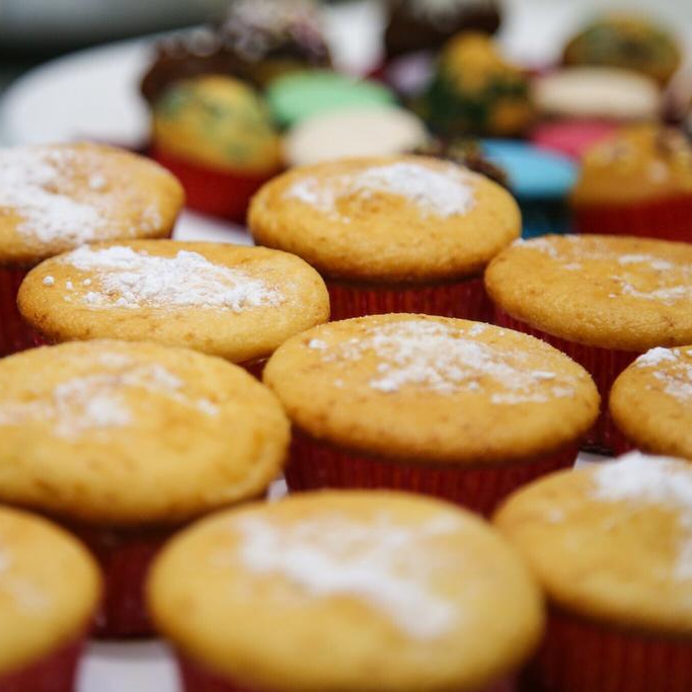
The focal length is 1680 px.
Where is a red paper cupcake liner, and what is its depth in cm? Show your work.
Location: (414, 475)
Edge pixels: (286, 467), (572, 465)
Span in the image = sqrt((572 - 286)^2 + (467 - 465)^2) = 286 px
Actual span: about 6.2 cm
Distance = focal length * actual span / span in the image = 1680 * 6.2 / 286 = 36.4 cm
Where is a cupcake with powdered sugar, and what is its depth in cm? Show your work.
Location: (429, 407)
Edge pixels: (280, 398), (597, 414)
Span in the image = sqrt((597 - 280)^2 + (414 - 398)^2) = 317 px
Actual span: about 6.9 cm
Distance = focal length * actual span / span in the image = 1680 * 6.9 / 317 = 36.6 cm
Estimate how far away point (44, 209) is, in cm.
45.5
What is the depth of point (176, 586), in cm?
30.3
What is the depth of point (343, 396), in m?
0.36
